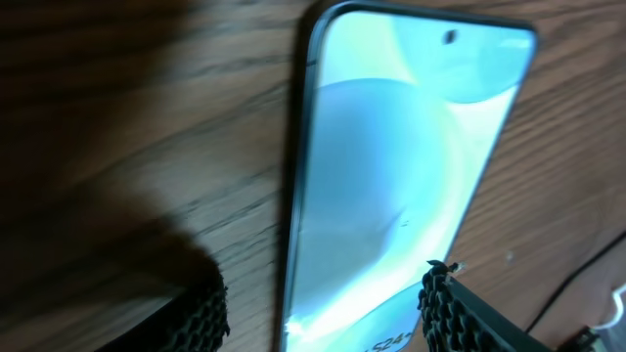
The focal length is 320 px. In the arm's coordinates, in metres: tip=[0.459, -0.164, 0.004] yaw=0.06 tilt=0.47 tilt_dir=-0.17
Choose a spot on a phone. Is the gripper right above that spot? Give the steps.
Phone: at (414, 69)
Going straight down, the gripper lands at: (304, 277)
Gap right in the image ≈ 0.029 m
Gap up in the image ≈ 0.060 m
Image right, in the arm's axes = (cos(yaw), sin(yaw)) = (cos(0.06), sin(0.06)) = (0.998, 0.060)
Image up, in the arm's axes = (-sin(yaw), cos(yaw)) = (-0.060, 0.998)
Move = gap right * image right + gap up * image up = 0.029 * (0.998, 0.060) + 0.060 * (-0.060, 0.998) = (0.025, 0.062) m
New position = tip + move = (0.459, -0.164) + (0.025, 0.062) = (0.484, -0.102) m
Length of the move = sqrt(0.025^2 + 0.062^2) = 0.067 m
Lined up (within 0.02 m)? 0.067 >= 0.02, so no
